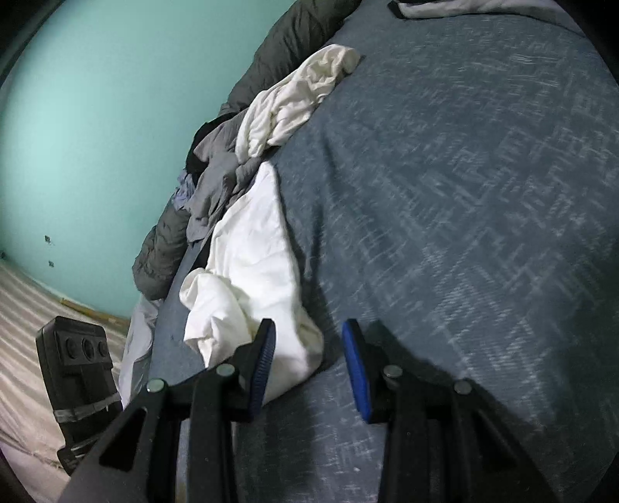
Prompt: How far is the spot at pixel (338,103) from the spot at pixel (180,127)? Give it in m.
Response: 1.024 metres.

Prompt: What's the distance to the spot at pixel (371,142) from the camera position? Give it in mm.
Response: 193 millimetres.

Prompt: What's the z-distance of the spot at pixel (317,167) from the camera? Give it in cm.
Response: 26.0 centimetres.

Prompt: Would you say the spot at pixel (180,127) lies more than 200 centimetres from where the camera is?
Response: No.

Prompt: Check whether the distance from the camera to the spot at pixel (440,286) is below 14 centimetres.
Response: Yes.

